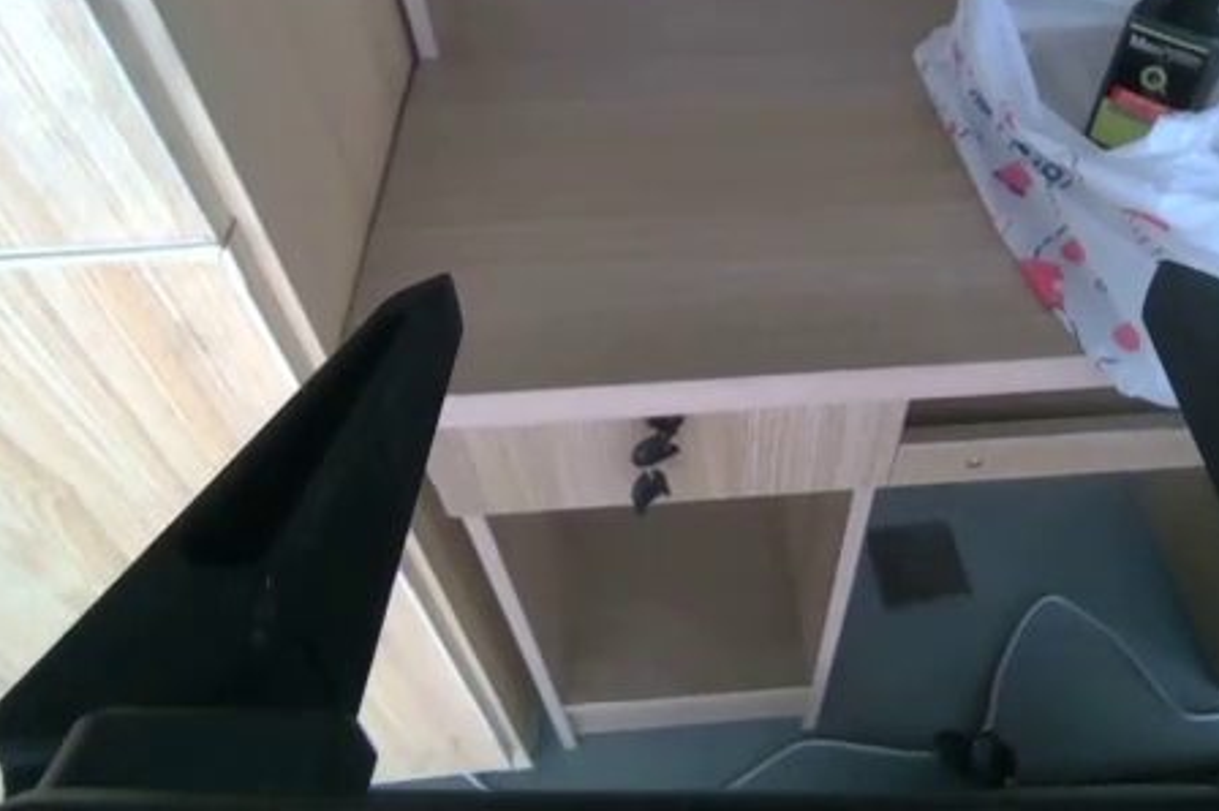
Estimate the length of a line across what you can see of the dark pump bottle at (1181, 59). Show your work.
True size ~ 6.2 cm
Edge pixels: (1124, 33), (1218, 76)
Size in pixels = sqrt((1218 - 1124)**2 + (76 - 33)**2) = 103 px
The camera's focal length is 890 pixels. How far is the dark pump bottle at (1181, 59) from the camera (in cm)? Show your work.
Distance = focal length * true size / size in pixels = 890 * 6.2 / 103 = 53.6 cm
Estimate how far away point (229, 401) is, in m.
0.46
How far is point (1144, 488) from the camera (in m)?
1.18
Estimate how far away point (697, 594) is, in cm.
101.9
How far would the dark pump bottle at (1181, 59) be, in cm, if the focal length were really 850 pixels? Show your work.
Distance = focal length * true size / size in pixels = 850 * 6.2 / 103 = 51.2 cm
